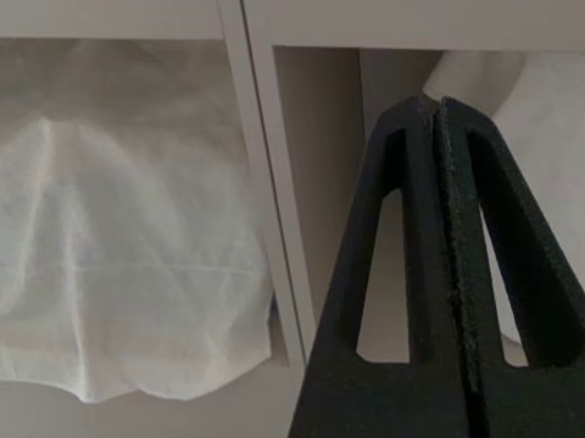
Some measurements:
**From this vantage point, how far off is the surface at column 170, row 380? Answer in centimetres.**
Approximately 85.0 centimetres.

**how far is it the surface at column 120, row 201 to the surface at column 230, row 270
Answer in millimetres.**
Approximately 131 millimetres.

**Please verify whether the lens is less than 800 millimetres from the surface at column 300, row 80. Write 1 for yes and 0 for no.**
1

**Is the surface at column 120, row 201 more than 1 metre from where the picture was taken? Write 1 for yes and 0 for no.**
0

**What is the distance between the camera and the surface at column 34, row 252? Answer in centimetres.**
Approximately 84.5 centimetres.

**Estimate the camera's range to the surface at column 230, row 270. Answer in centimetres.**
Approximately 82.3 centimetres.

